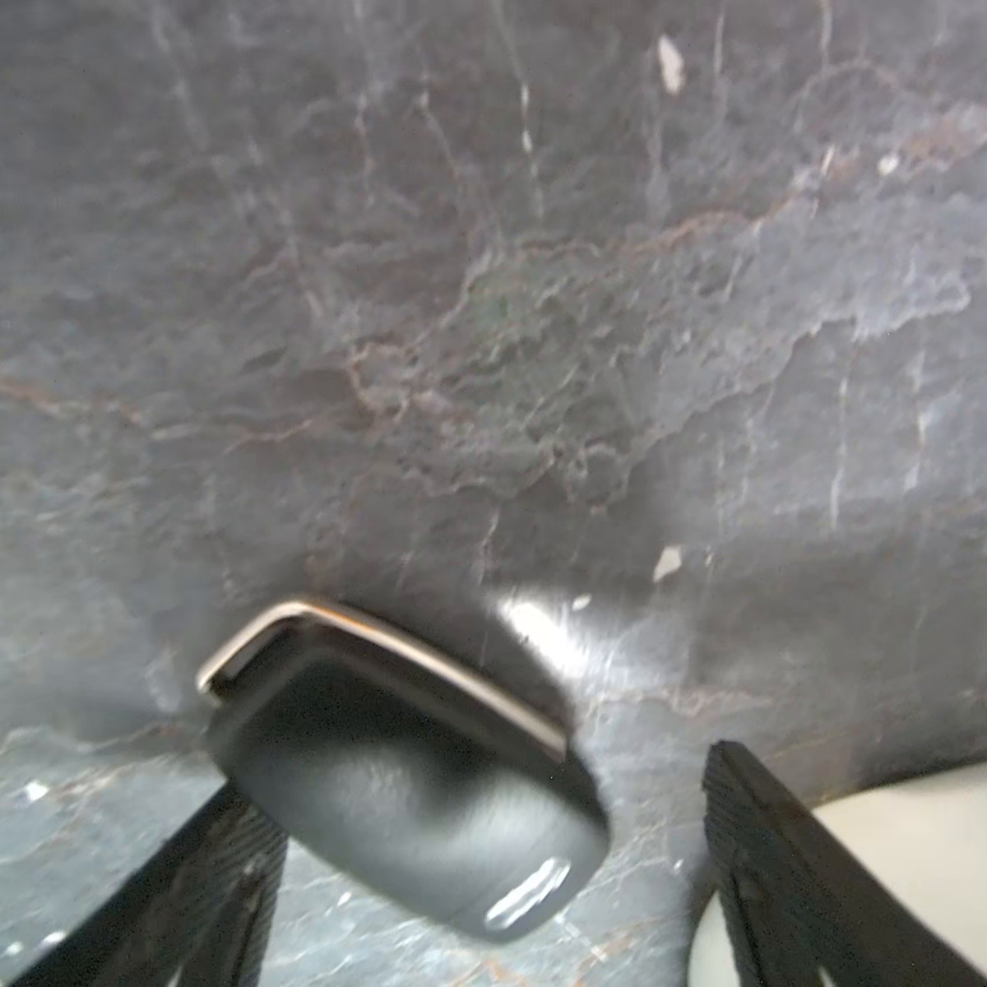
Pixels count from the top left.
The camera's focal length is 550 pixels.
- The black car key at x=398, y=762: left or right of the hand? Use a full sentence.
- Relative to my fingers, the black car key at x=398, y=762 is on my left.
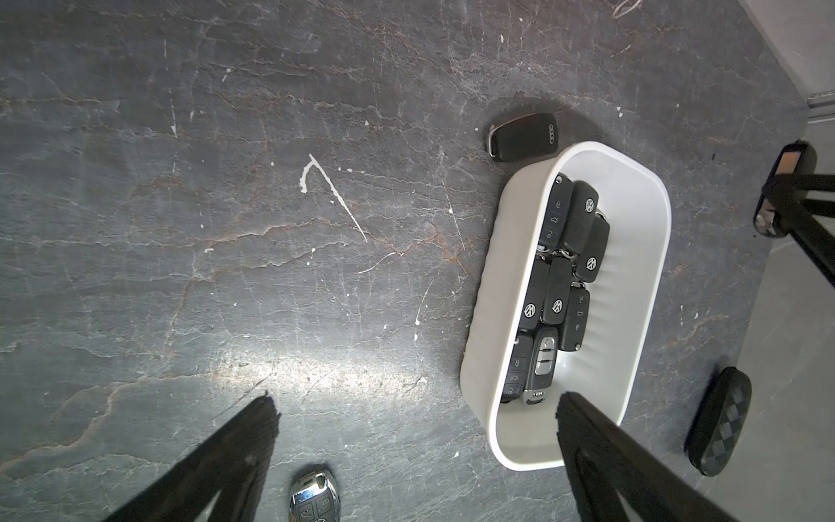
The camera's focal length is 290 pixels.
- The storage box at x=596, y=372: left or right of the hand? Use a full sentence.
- Relative to my fingers, the storage box at x=596, y=372 is on my right.
